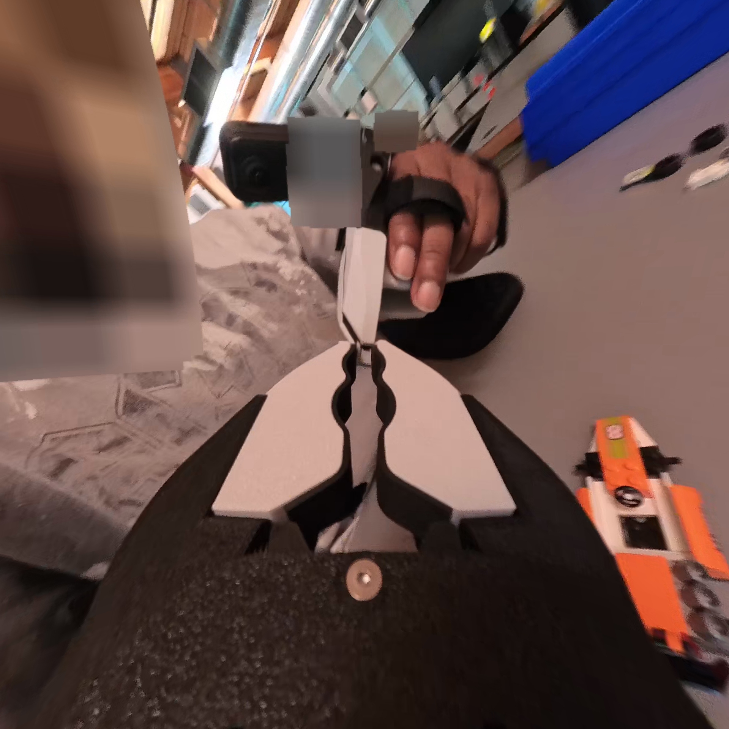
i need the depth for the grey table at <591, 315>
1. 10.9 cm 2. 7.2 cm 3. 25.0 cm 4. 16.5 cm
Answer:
3.
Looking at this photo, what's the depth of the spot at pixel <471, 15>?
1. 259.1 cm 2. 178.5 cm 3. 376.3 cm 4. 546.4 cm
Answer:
3.
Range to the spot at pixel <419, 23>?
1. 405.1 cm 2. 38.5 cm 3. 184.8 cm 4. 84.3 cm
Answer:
1.
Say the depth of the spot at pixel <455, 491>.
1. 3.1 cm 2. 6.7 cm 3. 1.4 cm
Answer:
2.
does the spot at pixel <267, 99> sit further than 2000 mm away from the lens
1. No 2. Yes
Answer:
2.
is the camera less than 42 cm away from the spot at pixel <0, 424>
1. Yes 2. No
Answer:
1.
